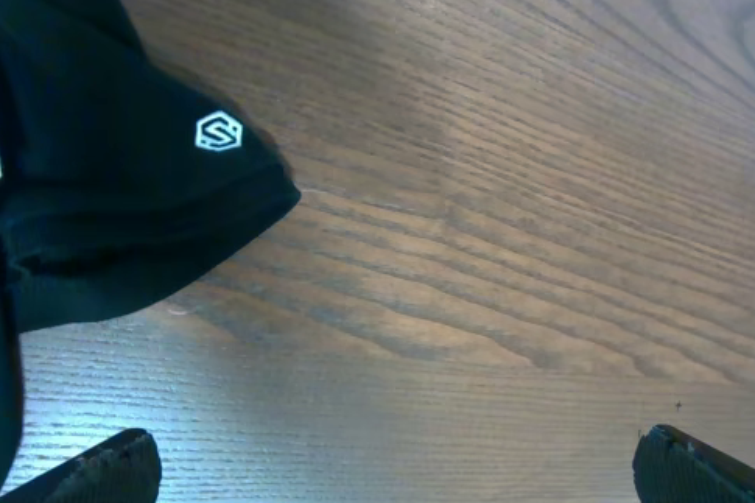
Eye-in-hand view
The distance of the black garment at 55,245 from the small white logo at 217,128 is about 7.1 centimeters.
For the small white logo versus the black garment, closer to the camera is the black garment.
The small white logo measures 1.7 centimeters across.
